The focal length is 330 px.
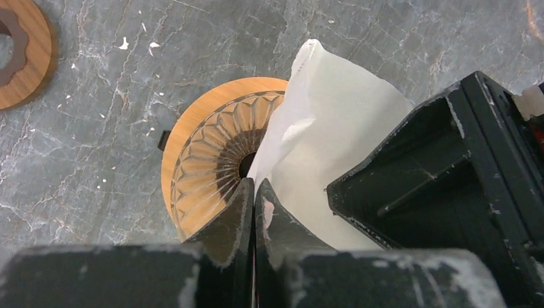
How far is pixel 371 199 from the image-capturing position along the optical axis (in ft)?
0.448

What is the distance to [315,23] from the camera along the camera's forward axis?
0.296 metres

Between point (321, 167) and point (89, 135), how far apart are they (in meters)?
0.217

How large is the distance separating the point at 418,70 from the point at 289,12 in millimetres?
133

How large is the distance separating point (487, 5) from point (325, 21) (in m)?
0.162

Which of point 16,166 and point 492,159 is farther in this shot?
point 16,166

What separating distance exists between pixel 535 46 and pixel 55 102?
0.450m

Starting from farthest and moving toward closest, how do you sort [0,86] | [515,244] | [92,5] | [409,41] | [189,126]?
1. [409,41]
2. [92,5]
3. [0,86]
4. [189,126]
5. [515,244]

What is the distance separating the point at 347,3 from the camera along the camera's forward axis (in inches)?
11.76

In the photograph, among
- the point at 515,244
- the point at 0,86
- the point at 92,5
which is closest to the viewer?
the point at 515,244

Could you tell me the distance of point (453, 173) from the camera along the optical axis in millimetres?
101

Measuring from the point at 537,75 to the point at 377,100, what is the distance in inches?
11.10

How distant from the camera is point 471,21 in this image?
0.317 metres

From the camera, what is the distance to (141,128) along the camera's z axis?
0.924ft

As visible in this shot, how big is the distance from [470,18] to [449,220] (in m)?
0.288

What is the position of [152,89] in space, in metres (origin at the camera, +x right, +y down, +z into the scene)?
(-0.104, -0.056, 0.281)

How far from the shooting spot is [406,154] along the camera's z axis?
126mm

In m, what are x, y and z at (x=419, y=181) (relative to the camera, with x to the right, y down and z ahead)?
(0.051, 0.010, 0.118)

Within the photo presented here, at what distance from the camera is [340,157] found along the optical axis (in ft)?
0.519

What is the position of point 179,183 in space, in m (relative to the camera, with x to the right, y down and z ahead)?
(-0.054, 0.017, 0.192)

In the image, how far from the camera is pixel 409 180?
4.81 inches

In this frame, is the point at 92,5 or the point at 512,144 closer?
the point at 512,144
